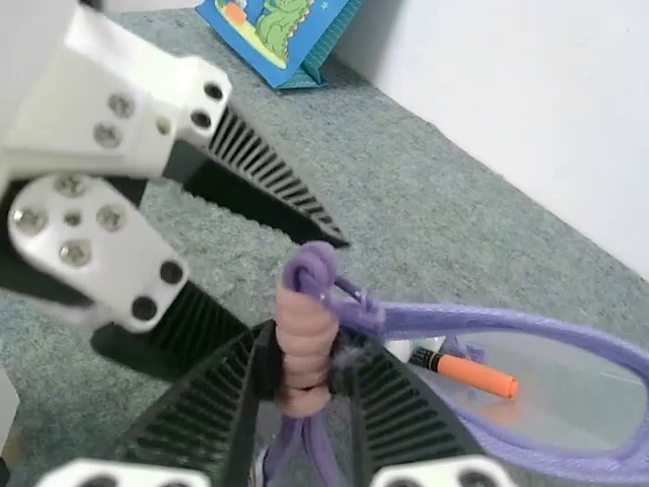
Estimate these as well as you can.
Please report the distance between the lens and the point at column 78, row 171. About 4.0 in.
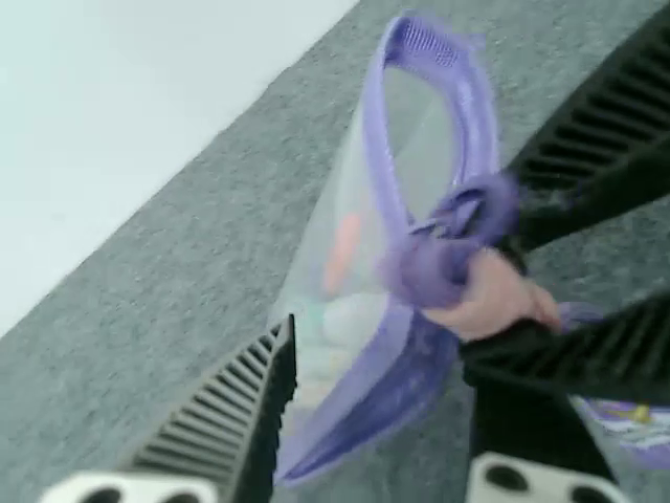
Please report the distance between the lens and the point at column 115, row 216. About 19.2 in.
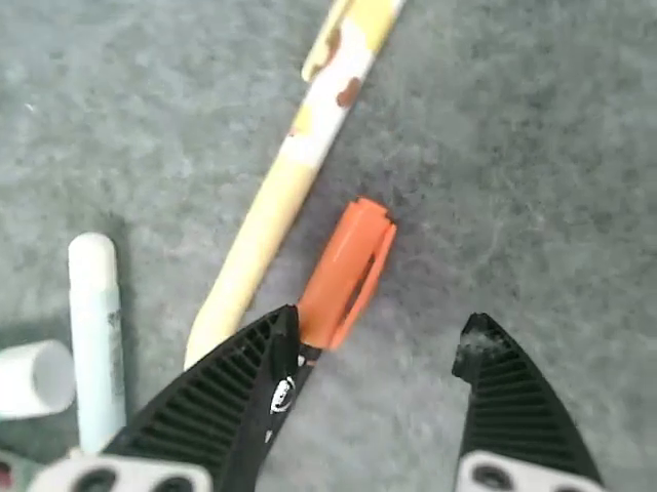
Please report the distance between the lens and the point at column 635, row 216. About 4.9 in.
